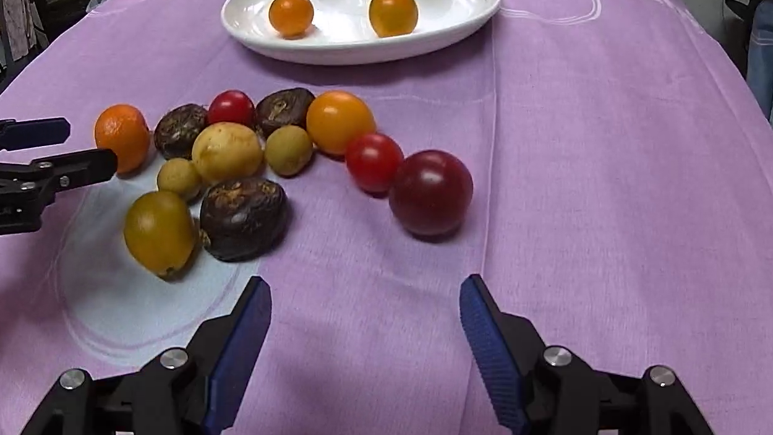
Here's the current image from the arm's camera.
(1) dist the dark red tomato located at (433, 185) to the yellow-orange tomato located at (340, 118)? A rough figure will do. Reply in plain English.
Solution: Around 7 cm.
(2) How far back from the lens is the yellow-orange tomato located at (340, 118)? A rough figure will do. Reply in plain English.
Solution: Around 20 cm.
(3) Depth estimate for the dark brown round fruit located at (243, 213), please. A rough figure will do. Reply in plain English.
Solution: 17 cm.
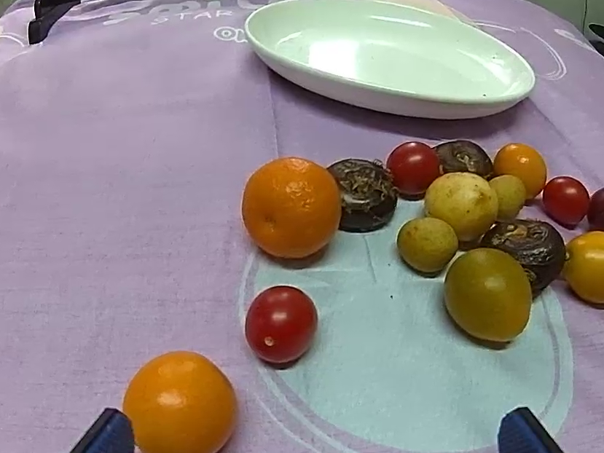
(4) dist the small red tomato located at (280, 318) to the white plate located at (365, 52)? A rough figure will do. Reply in plain English.
Solution: Around 31 cm.
(5) How far back from the lens is the orange located at (178, 404)? A rough figure will do. Reply in plain English.
Solution: Around 13 cm.
(6) Depth estimate for the small red tomato located at (280, 318), please. A rough figure will do. Reply in plain English.
Solution: 16 cm.
